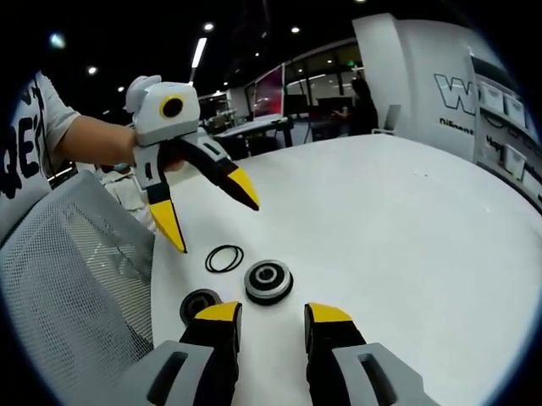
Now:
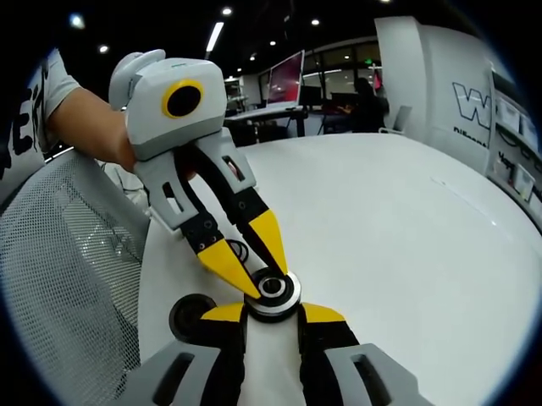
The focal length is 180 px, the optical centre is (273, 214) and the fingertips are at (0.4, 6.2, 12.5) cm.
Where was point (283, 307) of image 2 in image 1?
[275, 290]
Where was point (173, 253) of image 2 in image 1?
[179, 260]
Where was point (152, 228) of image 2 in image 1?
[157, 241]
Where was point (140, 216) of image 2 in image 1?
[144, 231]
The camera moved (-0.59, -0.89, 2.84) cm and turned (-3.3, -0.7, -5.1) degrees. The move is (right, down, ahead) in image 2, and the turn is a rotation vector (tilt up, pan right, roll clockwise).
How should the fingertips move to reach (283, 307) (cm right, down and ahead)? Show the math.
In image 1: (275, 290)
Lens distortion: too large to triangulate
Estimated depth ≈ 11.0 cm
Right of the camera ≈ 0.7 cm
Down from the camera ≈ 6.3 cm
Offset = (right, down, depth) - fingertips = (0.7, 6.3, 11.0) - (0.4, 6.2, 12.5) = (0.3, 0.1, -1.5) cm
Between the fingers? yes
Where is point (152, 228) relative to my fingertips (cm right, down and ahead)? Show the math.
In image 1: (157, 241)
Lens distortion: too large to triangulate
Estimated depth ≈ 22.2 cm
Right of the camera ≈ -17.9 cm
Down from the camera ≈ 2.1 cm
Offset = (right, down, depth) - fingertips = (-17.9, 2.1, 22.2) - (0.4, 6.2, 12.5) = (-18.3, -4.1, 9.7) cm
Between the fingers? no
